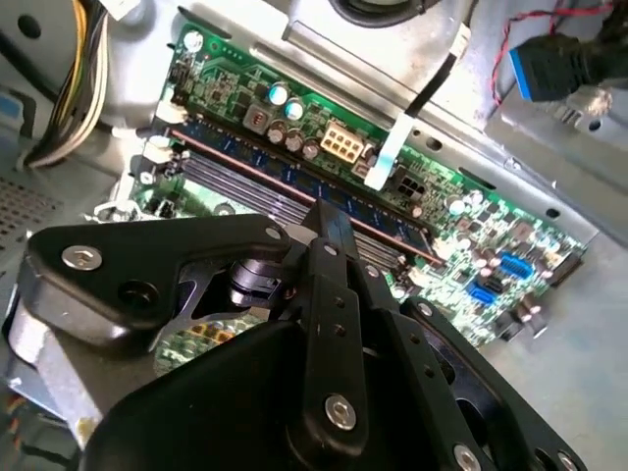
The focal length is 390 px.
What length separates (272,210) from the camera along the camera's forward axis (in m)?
0.206

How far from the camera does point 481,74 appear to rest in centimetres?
19.1

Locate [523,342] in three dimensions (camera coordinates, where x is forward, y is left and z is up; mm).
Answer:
(241, -132, -68)

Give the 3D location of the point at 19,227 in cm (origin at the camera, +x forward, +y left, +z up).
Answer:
(15.5, 11.9, 0.3)

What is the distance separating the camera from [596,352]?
7.86 inches

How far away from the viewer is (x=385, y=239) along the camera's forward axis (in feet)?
0.632

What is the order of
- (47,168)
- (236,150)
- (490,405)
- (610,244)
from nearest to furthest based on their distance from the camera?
(490,405) < (236,150) < (47,168) < (610,244)

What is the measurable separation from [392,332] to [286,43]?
0.146 meters

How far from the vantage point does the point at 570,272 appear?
227 millimetres

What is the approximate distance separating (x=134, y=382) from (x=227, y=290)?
4.4cm

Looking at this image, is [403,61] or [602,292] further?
[602,292]

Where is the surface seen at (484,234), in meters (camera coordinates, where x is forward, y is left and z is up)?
(0.219, -0.097, 0.000)

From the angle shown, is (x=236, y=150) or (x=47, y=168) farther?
(x=47, y=168)

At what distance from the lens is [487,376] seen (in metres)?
0.097

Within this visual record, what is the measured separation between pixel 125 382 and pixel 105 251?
25 mm

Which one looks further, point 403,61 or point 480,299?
point 480,299

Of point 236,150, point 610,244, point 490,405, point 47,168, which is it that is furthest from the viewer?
point 610,244

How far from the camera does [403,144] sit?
0.194m

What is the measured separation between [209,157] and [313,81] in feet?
0.206

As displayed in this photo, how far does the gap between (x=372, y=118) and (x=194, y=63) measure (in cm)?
8.8

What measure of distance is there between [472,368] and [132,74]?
19.2 centimetres

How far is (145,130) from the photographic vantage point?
0.611 feet

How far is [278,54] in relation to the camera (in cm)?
18.2
